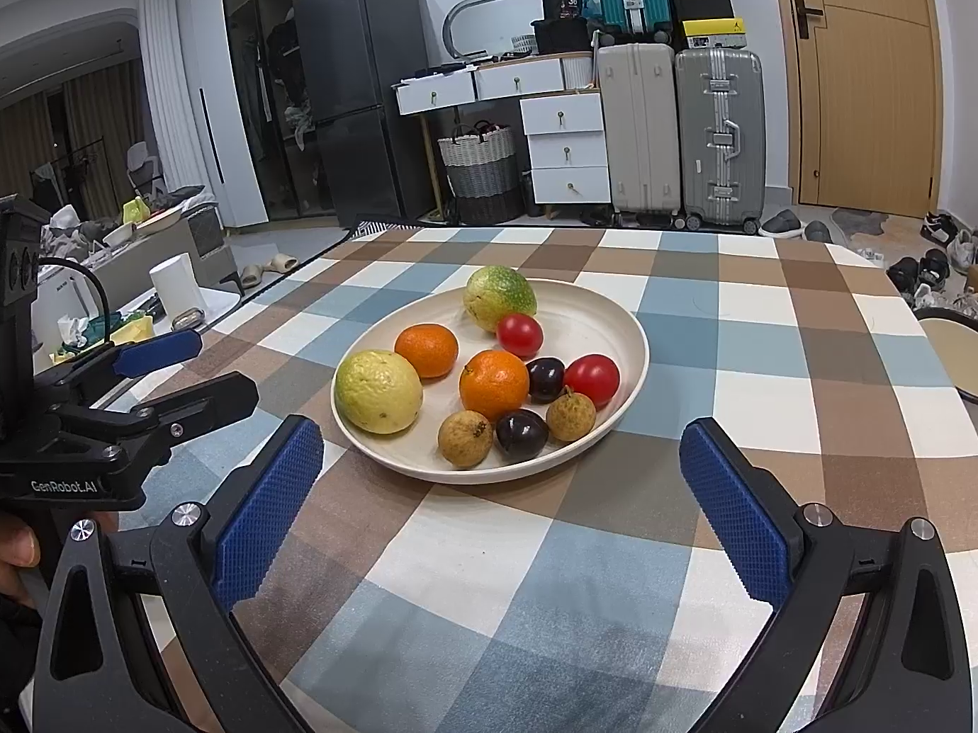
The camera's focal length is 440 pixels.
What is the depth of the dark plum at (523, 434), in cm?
21.6
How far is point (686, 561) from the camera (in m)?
0.147
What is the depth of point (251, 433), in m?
0.261
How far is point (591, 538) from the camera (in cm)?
16.9
